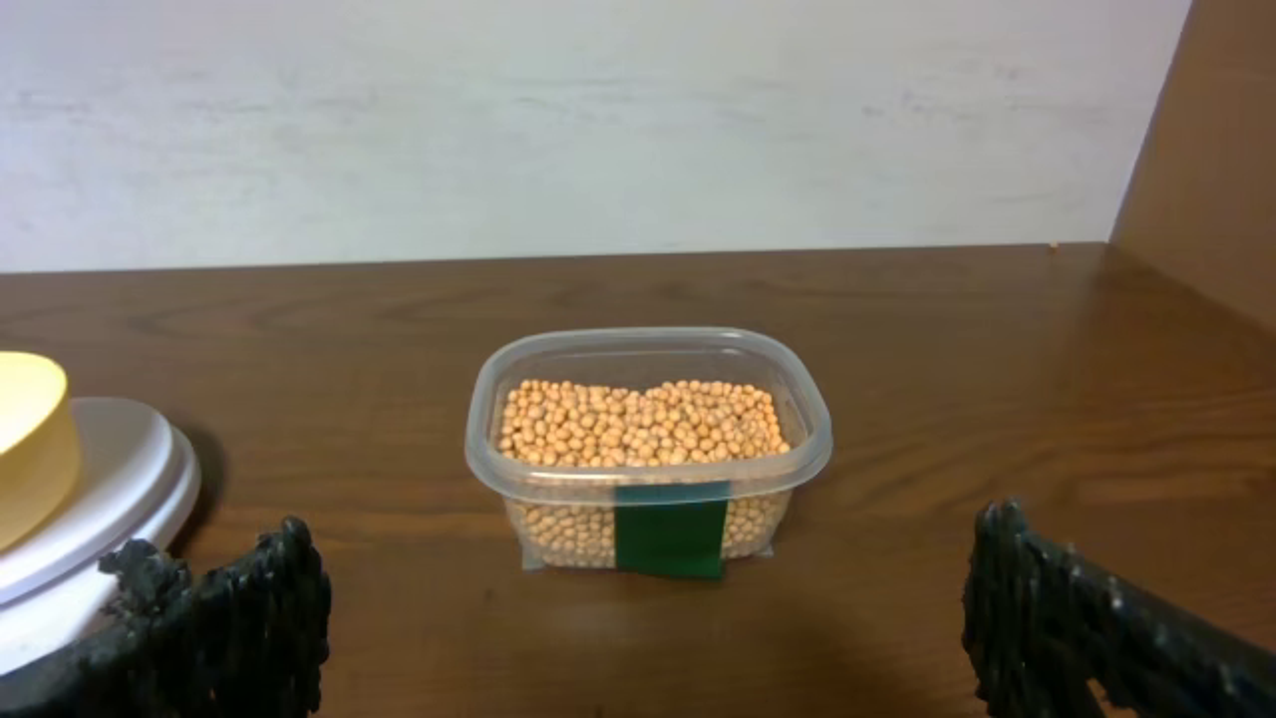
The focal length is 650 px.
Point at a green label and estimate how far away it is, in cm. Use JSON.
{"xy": [666, 531], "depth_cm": 27.5}
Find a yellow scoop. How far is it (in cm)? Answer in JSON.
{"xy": [36, 427], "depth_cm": 25.5}
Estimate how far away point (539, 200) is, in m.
0.585
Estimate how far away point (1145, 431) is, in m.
0.385
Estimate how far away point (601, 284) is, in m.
0.563
